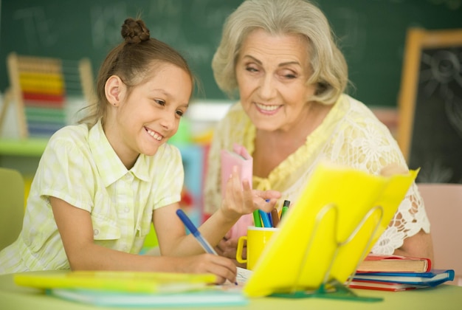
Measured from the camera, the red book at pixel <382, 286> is 1.6 meters away.
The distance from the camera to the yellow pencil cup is 1.7 meters.
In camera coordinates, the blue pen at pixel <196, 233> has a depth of 1.6 meters.
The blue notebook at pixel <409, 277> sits 1.7 meters from the camera.
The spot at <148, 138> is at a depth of 2.0 meters.
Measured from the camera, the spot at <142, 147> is 2.0 meters away.
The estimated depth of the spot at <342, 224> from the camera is 1.4 meters.
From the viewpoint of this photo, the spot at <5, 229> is 2.1 meters away.
